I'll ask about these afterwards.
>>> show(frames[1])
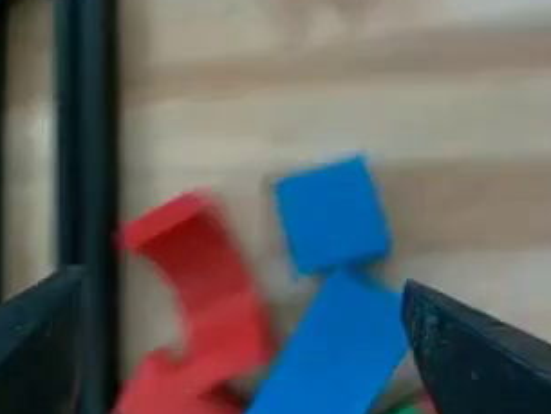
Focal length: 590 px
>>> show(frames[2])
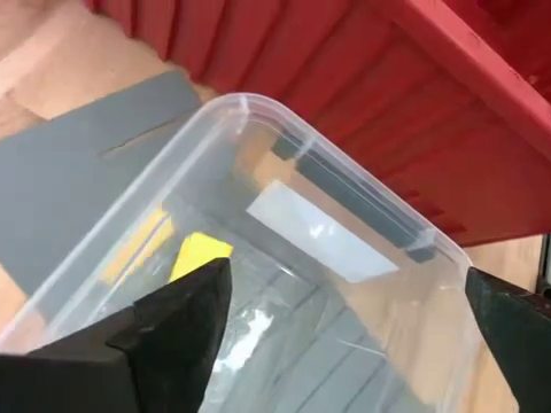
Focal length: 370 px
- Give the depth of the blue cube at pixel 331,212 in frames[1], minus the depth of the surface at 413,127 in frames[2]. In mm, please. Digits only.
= -68
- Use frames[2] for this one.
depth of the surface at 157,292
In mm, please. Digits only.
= 85
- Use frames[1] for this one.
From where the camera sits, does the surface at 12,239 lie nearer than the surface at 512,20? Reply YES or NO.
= NO.
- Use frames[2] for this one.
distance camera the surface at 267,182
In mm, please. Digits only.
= 243
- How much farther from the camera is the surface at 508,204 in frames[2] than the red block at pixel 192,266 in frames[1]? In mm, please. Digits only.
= 74
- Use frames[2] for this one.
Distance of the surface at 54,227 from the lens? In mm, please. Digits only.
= 276
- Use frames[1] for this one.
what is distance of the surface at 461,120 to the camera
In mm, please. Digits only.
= 206
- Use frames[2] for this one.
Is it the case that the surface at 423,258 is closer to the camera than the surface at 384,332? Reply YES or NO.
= YES.
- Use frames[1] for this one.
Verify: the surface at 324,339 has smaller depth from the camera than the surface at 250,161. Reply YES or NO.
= YES.
